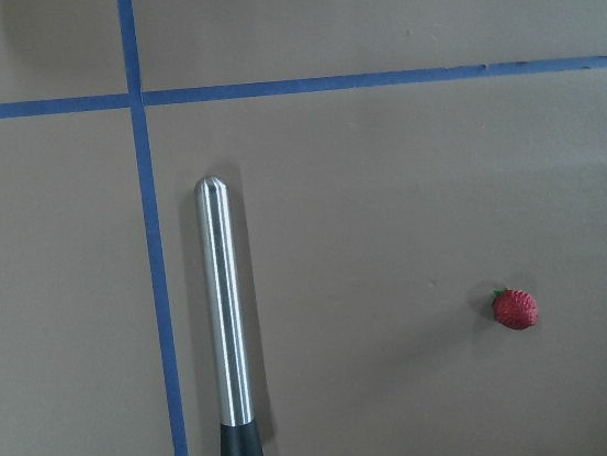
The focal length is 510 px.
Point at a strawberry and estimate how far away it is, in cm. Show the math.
Position in the image: (515, 308)
Endpoints: (515, 290), (515, 329)
Span in pixels = 329 - 290 = 39 px
Actual span ≈ 2.9 cm
Distance = focal length × actual span / span in pixels = 510 × 2.9 / 39 = 37.9 cm
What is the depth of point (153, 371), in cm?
36.4
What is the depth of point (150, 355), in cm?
36.4
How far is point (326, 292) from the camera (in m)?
0.38
